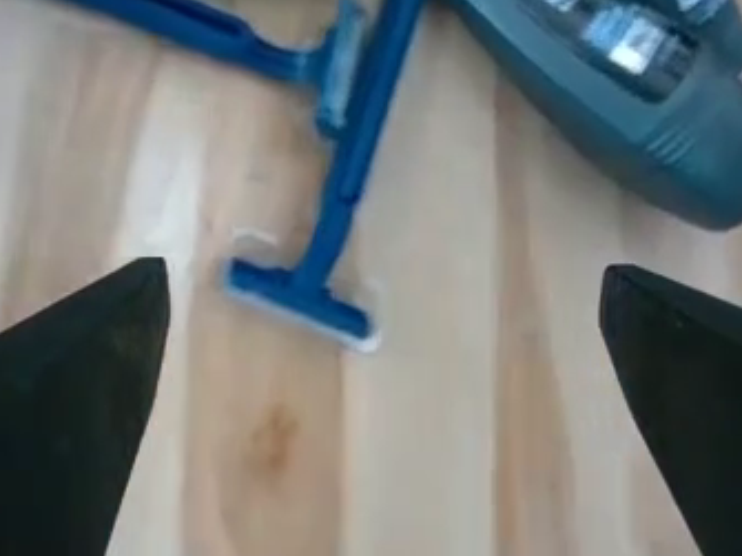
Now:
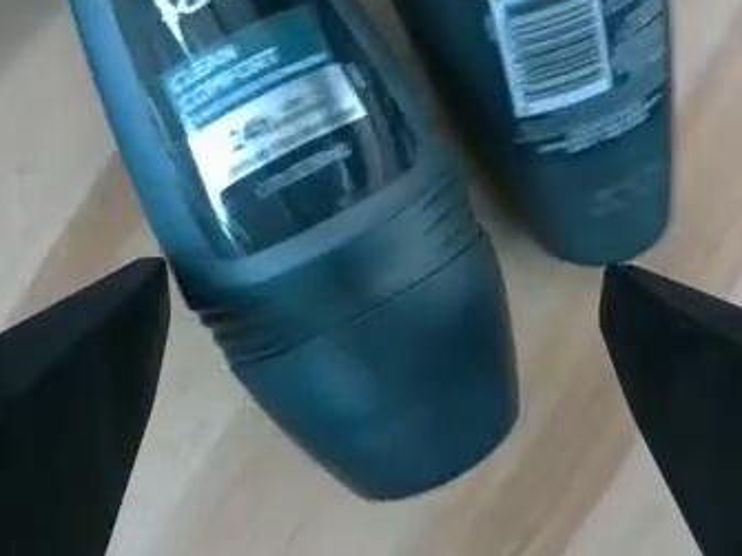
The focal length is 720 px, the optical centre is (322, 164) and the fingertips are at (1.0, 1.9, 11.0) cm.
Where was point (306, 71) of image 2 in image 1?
[638, 12]
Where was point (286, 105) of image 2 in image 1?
[643, 27]
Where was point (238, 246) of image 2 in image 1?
[659, 97]
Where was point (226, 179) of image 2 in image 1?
[640, 67]
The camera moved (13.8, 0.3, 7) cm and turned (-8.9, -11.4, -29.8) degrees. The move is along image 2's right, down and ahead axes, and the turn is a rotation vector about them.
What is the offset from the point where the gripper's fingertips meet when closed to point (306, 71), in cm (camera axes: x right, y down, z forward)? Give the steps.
Match in image 1: (638, 12)
Lens distortion: small
Without the rotation = (638, 12) rotated by (8.9, 11.4, 29.8) degrees = (907, 118)
Shift in x = 907 - 306 = 601 px
Pixels from centre = 907 - 322 = 585 px
Depth = (focal length × move right - pixels from centre × move ahead) / shift = (720 × 13.8 - 585 × 7) / 601 = (9936 - 4095) / 601 = 5841 / 601 = 9.7 cm
Right of the camera = (x - centre x) × depth / focal length = (306 - 322) × 9.7 / 720 = -0.2 cm
Down from the camera = (y - centre y) × depth / focal length = (71 - 164) × 9.7 / 720 = -1.3 cm
From the fingertips = (right, down, depth) - fingertips = (-0.2, -1.3, 9.7) - (1.0, 1.9, 11.0) = (-1.2, -3.2, -1.3) cm
Would closing now pinch that exact spot? no
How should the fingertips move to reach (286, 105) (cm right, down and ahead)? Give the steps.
Match in image 1: (643, 27)
Lens distortion: small
Without the rotation = (643, 27) rotated by (8.9, 11.4, 29.8) degrees = (902, 136)
Shift in x = 902 - 286 = 616 px
Pixels from centre = 902 - 322 = 580 px
Depth = (focal length × move right - pixels from centre × move ahead) / shift = (720 × 13.8 - 580 × 7) / 616 = (9936 - 4060) / 616 = 5876 / 616 = 9.5 cm
Right of the camera = (x - centre x) × depth / focal length = (286 - 322) × 9.5 / 720 = -0.5 cm
Down from the camera = (y - centre y) × depth / focal length = (105 - 164) × 9.5 / 720 = -0.8 cm
From the fingertips = (right, down, depth) - fingertips = (-0.5, -0.8, 9.5) - (1.0, 1.9, 11.0) = (-1.5, -2.7, -1.5) cm
Would closing now pinch that exact spot? no
